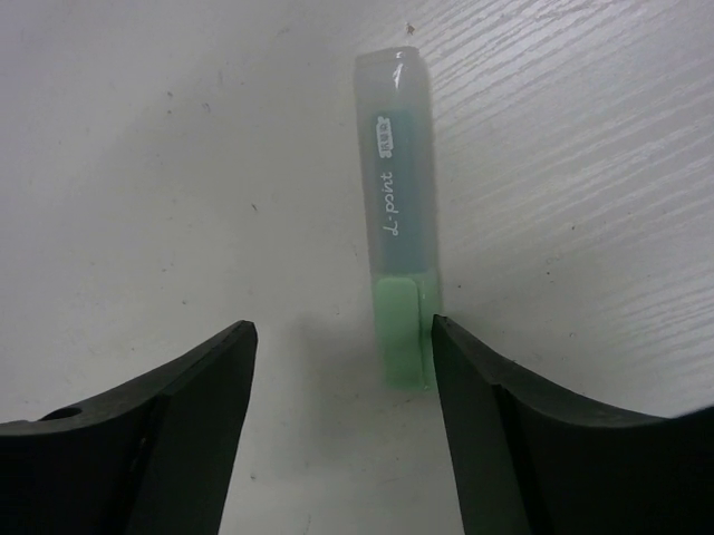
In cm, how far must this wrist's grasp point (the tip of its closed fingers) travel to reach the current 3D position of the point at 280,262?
4.7

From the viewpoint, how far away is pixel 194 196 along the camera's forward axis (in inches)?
7.35

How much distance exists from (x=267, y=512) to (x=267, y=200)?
15.1 centimetres

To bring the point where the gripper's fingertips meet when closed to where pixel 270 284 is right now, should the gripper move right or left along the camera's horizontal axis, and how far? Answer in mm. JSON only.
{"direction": "left", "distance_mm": 32}

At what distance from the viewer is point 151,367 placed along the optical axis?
0.218 meters

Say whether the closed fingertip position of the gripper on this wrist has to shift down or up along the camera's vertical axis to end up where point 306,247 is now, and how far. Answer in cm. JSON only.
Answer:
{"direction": "up", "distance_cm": 2.8}

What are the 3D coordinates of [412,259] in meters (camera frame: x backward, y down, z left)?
(-0.149, -0.004, -0.018)

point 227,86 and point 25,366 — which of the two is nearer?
point 227,86

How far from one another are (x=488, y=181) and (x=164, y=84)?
13.5 cm

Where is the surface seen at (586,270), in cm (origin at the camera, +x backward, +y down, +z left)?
(-14.3, 0.0, -7.4)

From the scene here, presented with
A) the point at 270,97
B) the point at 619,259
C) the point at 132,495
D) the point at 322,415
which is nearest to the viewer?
the point at 132,495

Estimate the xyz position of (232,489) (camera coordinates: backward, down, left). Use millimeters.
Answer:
(-218, 109, 63)

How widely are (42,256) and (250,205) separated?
5.15 inches

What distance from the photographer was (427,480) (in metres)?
0.180

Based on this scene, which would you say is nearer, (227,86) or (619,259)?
(619,259)

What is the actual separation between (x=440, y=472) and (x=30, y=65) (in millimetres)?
256

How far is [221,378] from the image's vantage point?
113mm

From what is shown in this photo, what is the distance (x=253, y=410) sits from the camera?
20.2 centimetres

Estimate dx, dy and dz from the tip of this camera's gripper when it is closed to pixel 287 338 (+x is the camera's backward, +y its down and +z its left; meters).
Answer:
(-0.038, 0.009, 0.025)

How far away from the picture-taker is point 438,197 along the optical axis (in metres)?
0.153

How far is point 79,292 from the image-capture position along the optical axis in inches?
8.79

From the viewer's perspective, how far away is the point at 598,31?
127 millimetres

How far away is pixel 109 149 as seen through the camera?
0.644 ft

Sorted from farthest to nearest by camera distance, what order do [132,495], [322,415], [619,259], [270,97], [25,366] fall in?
[25,366]
[322,415]
[270,97]
[619,259]
[132,495]

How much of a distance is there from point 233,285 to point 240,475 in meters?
0.097

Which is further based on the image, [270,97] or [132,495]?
[270,97]

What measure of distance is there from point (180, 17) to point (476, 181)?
131 mm
